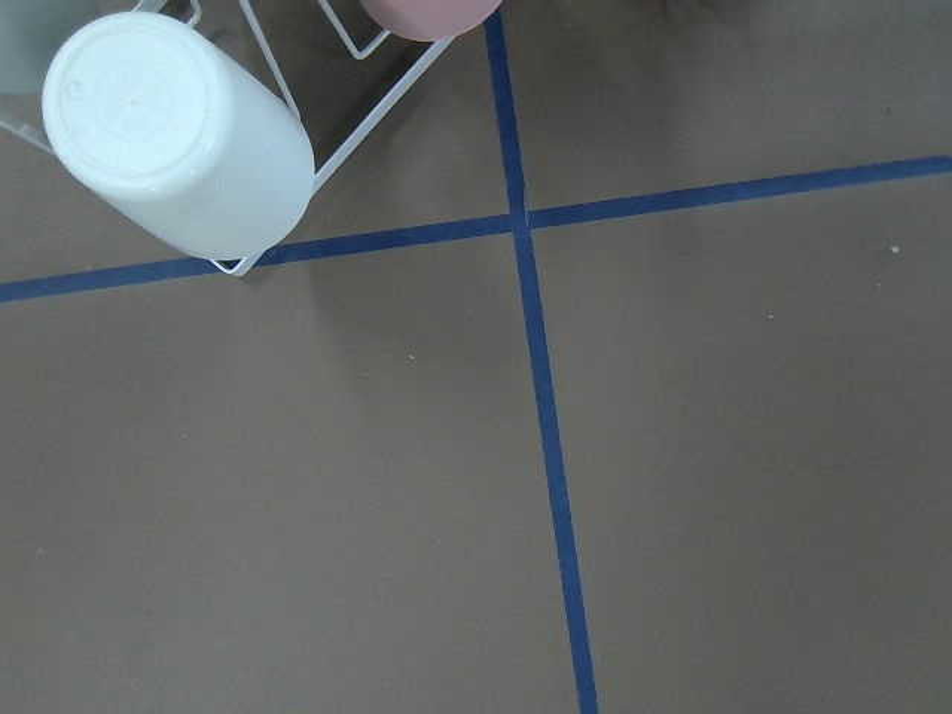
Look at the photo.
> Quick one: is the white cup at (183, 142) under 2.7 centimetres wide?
No
